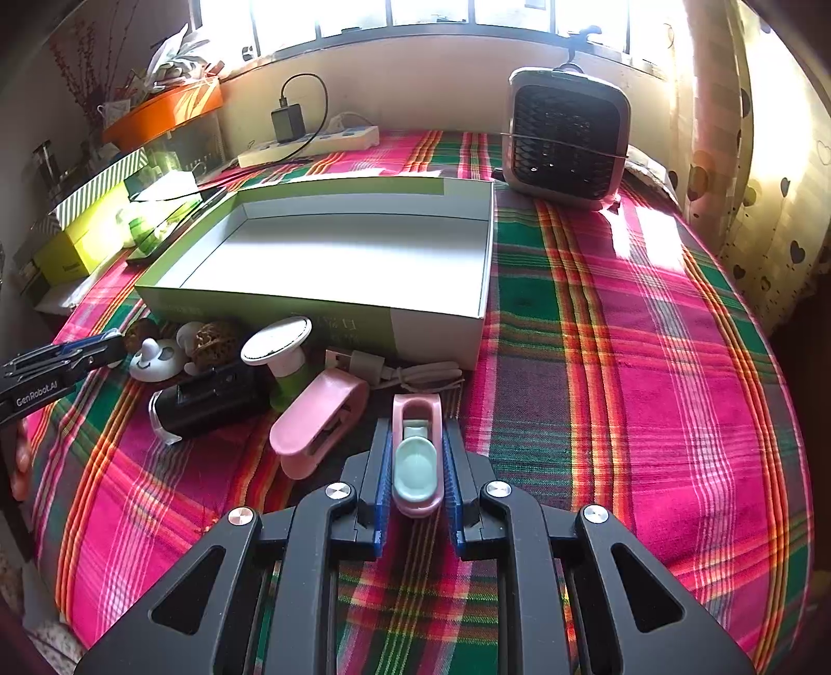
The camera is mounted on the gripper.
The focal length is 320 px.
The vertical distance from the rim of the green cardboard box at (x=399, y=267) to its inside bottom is 3.5 cm.
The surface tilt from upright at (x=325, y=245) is 88 deg.
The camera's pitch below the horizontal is 49 deg.
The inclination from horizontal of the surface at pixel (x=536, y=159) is 87 deg.
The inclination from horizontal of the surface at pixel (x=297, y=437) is 6 deg.
